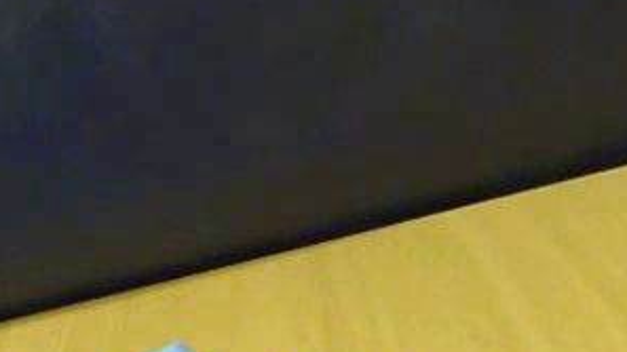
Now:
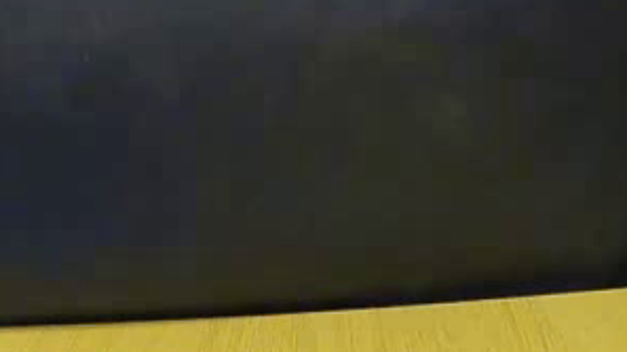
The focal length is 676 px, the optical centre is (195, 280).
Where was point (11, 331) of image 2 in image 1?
[35, 321]
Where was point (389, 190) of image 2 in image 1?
[515, 34]
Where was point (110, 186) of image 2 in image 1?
[141, 82]
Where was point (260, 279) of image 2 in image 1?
[369, 181]
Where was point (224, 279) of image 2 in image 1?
[321, 189]
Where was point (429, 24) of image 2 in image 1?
out of view
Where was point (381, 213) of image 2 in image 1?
[509, 67]
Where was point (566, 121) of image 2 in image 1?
out of view
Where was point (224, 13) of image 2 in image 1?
out of view
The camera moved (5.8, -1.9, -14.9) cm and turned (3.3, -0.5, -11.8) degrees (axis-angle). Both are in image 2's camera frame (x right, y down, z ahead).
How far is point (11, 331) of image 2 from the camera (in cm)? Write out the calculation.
In image 1: (35, 321)
Lens distortion: too large to triangulate
Depth: about 55.6 cm
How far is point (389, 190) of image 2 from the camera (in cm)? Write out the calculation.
In image 1: (515, 34)
Lens distortion: too large to triangulate
Depth: about 45.9 cm
